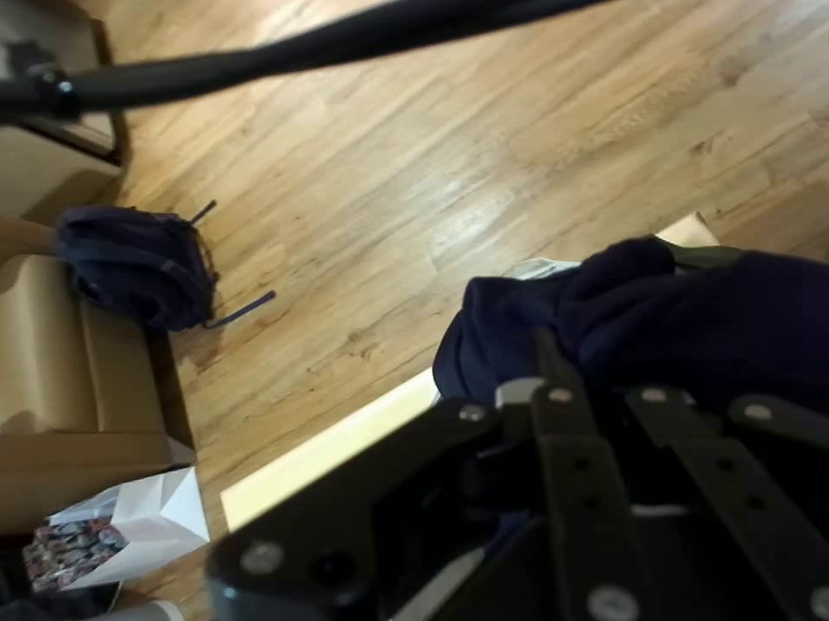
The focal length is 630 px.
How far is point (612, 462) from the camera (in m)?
0.100
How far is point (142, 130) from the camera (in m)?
2.366
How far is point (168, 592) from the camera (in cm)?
189.6
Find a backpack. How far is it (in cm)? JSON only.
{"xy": [136, 266], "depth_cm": 181.1}
